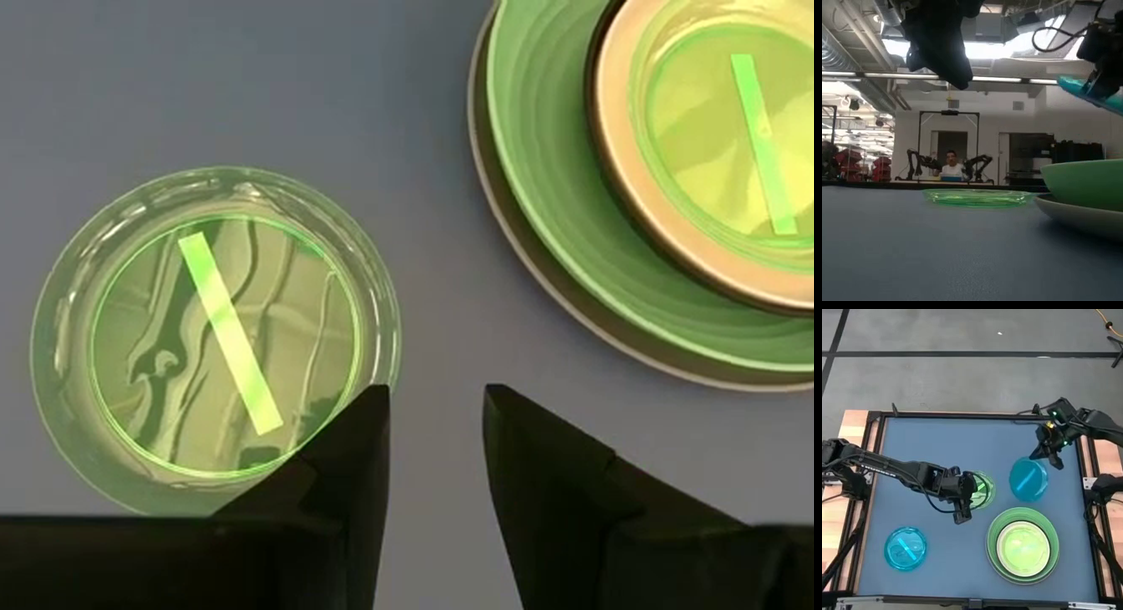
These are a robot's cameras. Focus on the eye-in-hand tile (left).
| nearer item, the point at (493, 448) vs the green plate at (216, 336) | the point at (493, 448) |
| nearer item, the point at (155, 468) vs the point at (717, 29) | the point at (155, 468) |
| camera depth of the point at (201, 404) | 9 in |
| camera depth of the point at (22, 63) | 10 in |
